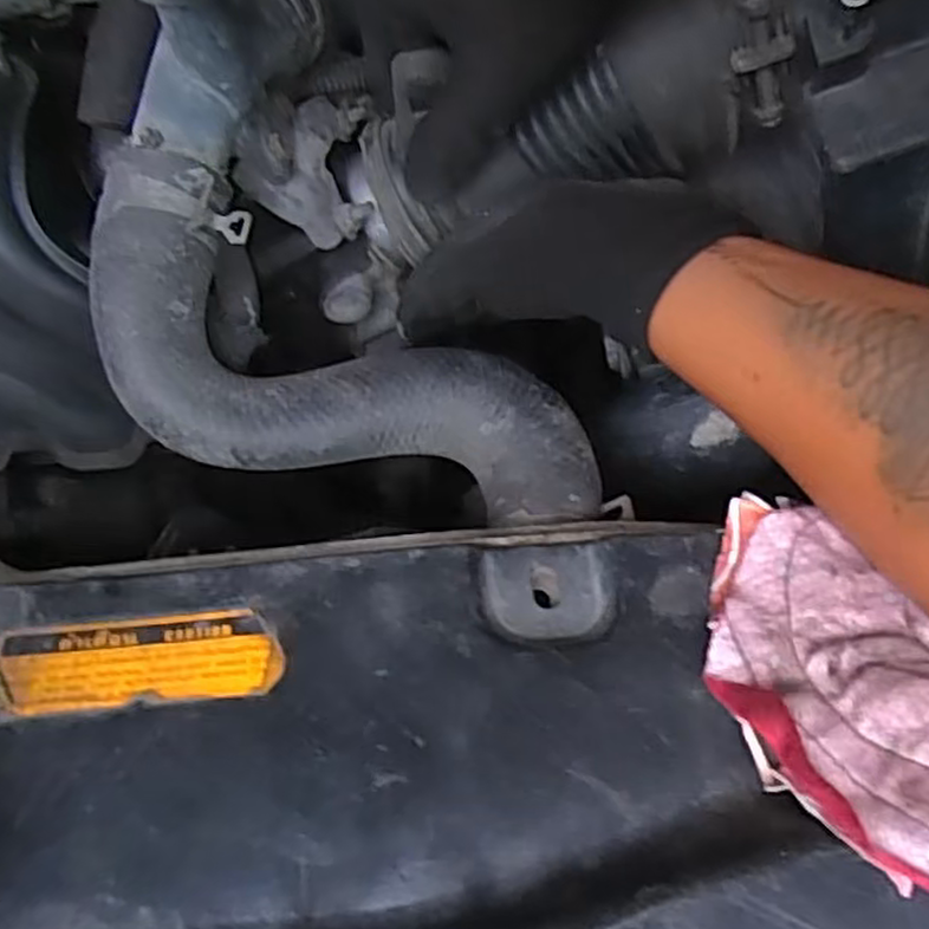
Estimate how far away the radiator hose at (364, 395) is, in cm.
28.9
